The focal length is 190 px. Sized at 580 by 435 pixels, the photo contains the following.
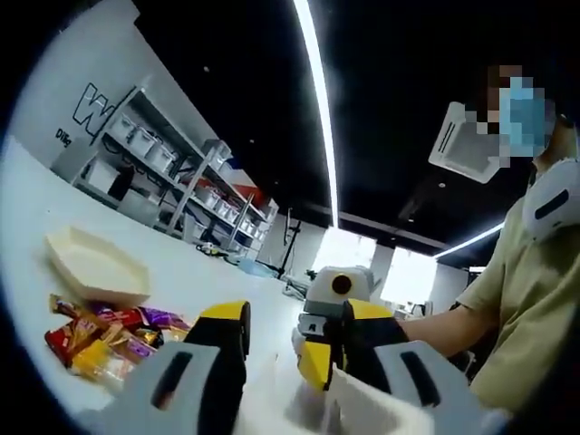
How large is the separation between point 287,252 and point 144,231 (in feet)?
5.657

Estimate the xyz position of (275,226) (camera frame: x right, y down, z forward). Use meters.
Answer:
(-0.512, 0.247, 5.409)

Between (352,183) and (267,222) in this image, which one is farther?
(267,222)

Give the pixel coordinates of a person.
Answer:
(526, 299)

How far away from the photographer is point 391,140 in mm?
2076

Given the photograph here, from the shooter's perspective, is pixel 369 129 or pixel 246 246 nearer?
pixel 369 129

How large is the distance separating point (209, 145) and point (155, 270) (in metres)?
2.775

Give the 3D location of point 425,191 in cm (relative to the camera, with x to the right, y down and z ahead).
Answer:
(220.3, -43.1, 263.9)

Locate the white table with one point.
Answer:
(27,227)

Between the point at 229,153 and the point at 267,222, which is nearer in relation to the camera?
the point at 229,153

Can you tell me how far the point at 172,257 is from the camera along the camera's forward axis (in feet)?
1.967

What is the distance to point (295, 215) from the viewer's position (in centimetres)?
582.6

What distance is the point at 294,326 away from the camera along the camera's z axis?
467mm

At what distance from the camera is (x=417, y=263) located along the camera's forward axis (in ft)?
15.507

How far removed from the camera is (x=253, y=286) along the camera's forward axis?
0.859 m

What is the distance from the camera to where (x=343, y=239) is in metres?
5.630

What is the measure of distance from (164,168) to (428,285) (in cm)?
648.3

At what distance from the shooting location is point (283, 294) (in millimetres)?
1011

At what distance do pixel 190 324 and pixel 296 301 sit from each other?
2.519 ft
